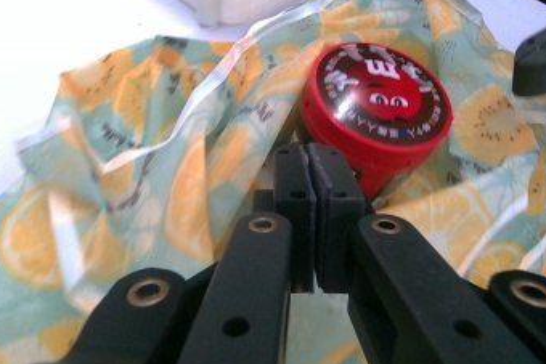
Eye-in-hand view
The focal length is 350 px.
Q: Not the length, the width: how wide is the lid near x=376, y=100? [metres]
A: 0.060 metres wide.
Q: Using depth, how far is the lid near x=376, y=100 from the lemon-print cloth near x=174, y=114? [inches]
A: Roughly 3.6 inches.
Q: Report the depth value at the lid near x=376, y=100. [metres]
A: Estimated at 0.142 metres.
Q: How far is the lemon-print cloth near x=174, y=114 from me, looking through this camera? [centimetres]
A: Roughly 16.3 centimetres.
